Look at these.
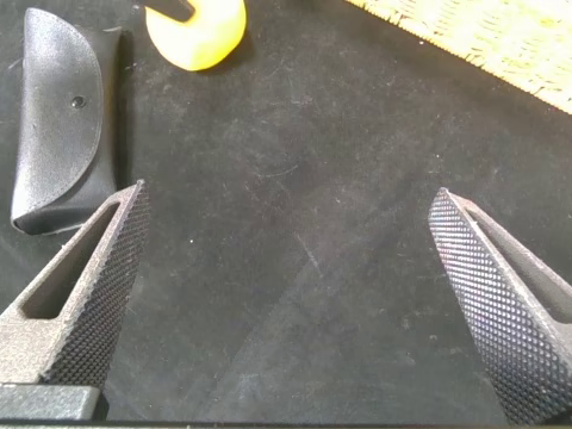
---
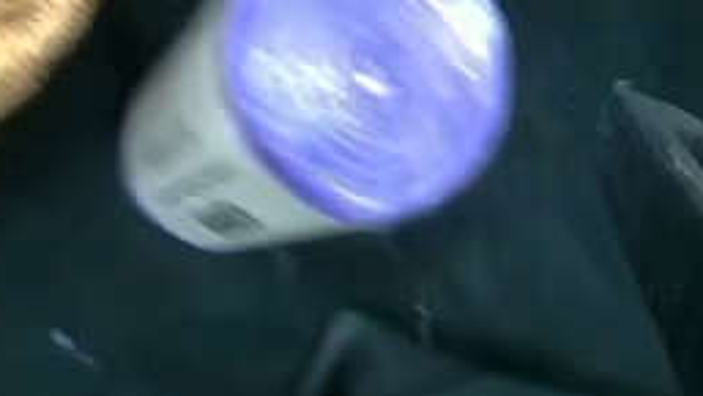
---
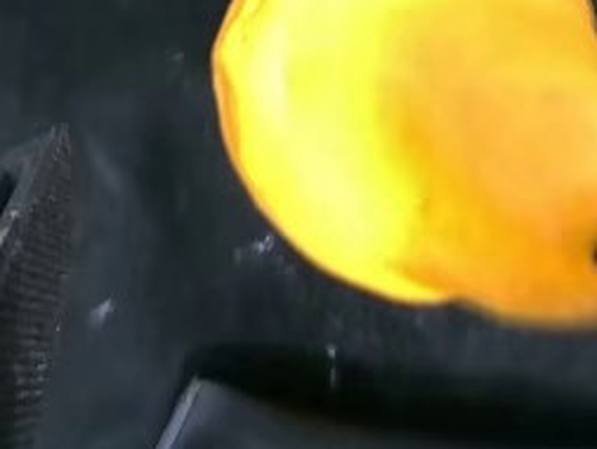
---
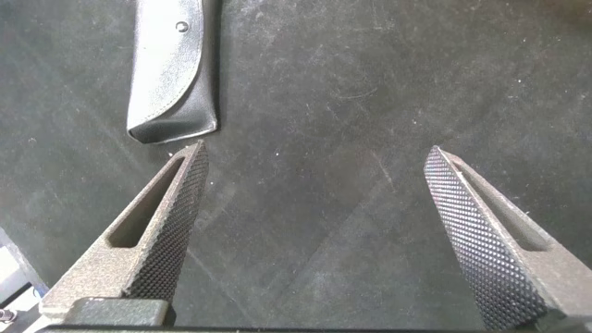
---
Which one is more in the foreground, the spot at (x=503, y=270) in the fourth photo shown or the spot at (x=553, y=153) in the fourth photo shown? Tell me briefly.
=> The spot at (x=503, y=270) in the fourth photo shown.
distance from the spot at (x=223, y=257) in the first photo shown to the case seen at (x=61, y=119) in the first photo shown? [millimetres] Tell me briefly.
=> Around 152 mm.
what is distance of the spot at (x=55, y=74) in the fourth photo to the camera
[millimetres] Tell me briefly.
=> That's 309 mm.
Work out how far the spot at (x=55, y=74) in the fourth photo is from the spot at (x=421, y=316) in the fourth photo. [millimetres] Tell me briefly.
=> ~404 mm
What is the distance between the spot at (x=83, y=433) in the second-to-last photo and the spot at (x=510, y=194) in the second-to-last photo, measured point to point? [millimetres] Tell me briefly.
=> Estimated: 117 mm.
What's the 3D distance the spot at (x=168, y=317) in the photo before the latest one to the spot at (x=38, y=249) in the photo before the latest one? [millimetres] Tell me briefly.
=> I get 65 mm.
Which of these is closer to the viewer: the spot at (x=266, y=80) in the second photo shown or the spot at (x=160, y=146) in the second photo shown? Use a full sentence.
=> That would be the spot at (x=266, y=80) in the second photo shown.
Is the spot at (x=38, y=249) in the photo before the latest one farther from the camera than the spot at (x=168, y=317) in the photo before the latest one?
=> No.
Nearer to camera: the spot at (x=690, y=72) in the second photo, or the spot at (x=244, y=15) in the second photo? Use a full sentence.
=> The spot at (x=244, y=15) in the second photo is the nearer one.
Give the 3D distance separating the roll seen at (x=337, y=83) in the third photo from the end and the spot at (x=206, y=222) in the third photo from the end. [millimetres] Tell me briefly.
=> I get 76 mm.
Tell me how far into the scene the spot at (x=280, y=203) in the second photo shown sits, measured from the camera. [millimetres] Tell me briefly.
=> It's about 190 mm away.
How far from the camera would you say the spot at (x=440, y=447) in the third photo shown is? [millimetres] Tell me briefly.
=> 180 mm or so.
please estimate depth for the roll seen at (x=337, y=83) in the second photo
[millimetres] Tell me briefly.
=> Looks like 179 mm.
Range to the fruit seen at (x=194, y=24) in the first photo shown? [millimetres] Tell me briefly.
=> Somewhere near 266 mm.
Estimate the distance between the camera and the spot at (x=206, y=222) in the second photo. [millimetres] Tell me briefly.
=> It's 239 mm away.
